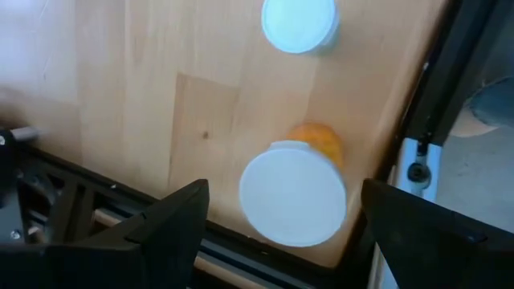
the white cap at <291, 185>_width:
1.7 in
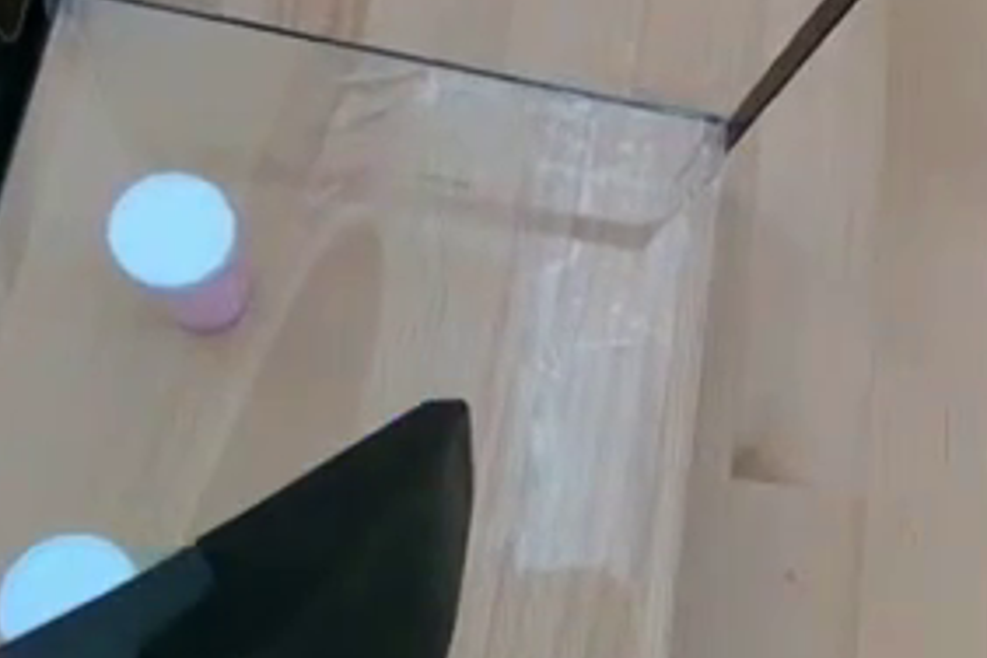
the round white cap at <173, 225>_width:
1.0 in
